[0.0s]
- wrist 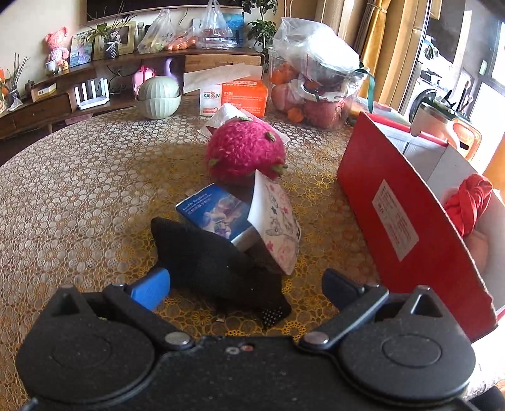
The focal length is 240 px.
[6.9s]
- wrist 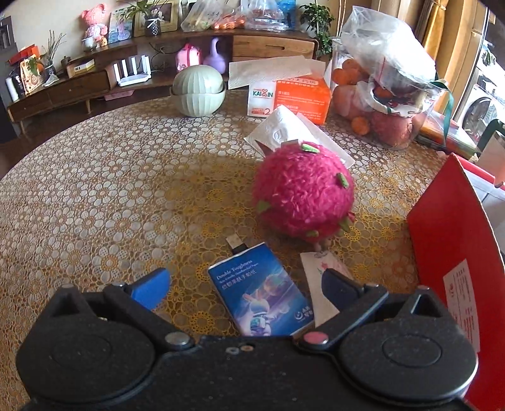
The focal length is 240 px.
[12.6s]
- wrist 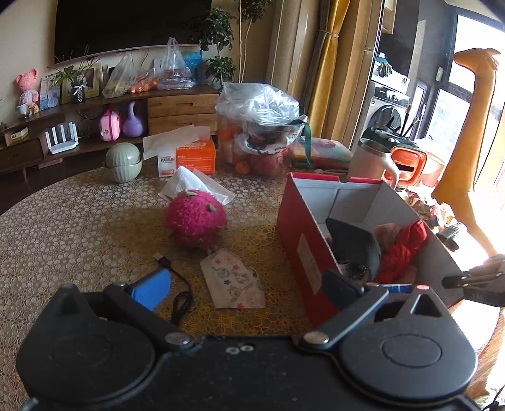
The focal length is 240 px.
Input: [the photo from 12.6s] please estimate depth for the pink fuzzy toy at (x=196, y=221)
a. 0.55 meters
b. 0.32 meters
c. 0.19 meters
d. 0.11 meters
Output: b
